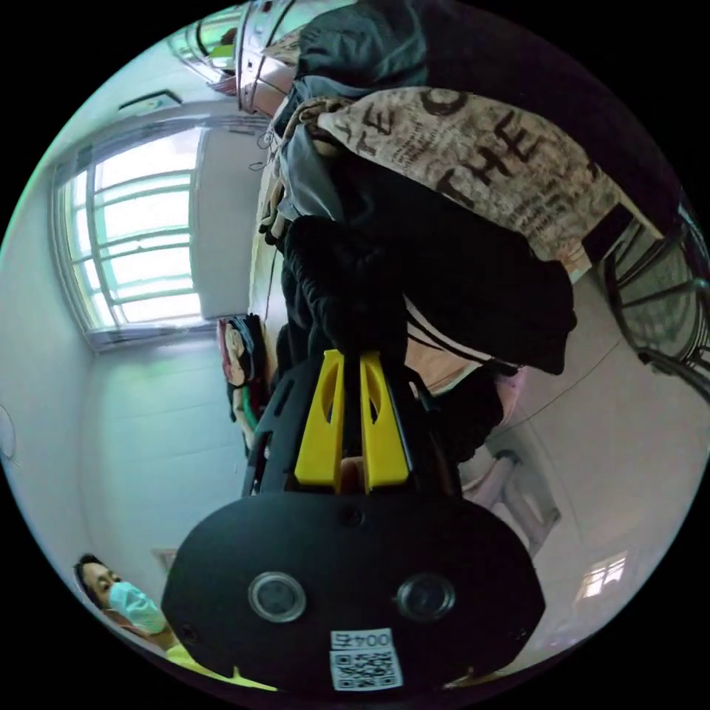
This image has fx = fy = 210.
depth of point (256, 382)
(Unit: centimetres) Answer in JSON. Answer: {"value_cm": 146.9}
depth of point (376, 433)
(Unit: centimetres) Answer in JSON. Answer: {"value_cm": 7.4}
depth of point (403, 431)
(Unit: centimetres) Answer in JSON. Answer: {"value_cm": 7.4}
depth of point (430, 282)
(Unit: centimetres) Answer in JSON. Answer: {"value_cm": 20.5}
